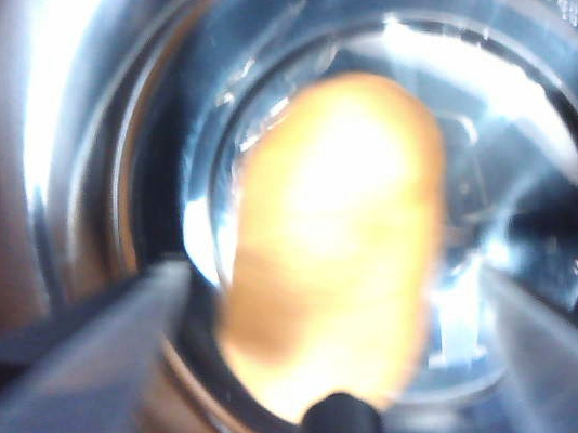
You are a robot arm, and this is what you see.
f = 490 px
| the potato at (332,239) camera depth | 0.114 m. |
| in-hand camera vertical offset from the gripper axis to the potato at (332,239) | Up by 0.017 m. |
